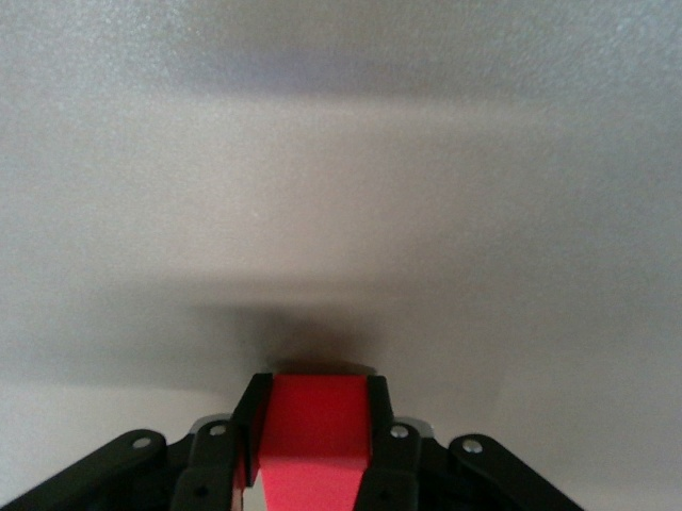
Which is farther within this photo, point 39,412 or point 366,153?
point 39,412

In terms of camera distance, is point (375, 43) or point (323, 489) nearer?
point (375, 43)

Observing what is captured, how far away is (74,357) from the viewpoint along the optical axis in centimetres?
15.1

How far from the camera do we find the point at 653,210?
11.9 centimetres

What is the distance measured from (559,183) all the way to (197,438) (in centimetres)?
12.4

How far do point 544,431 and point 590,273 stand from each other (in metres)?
0.073

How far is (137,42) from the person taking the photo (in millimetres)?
102

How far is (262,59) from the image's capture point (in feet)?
0.339

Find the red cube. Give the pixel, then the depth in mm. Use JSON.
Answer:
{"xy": [314, 442], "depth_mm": 121}

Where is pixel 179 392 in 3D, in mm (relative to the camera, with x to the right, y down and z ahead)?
(-63, 51, 158)

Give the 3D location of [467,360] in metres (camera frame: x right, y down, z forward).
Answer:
(0.044, 0.036, 0.148)

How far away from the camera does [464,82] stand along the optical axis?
4.10 inches

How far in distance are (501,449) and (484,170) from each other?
7.5cm

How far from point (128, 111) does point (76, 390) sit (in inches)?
4.44

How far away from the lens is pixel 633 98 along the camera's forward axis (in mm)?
105

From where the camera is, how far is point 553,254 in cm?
12.7

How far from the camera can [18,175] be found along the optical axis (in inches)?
4.64

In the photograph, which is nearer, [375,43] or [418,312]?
[375,43]
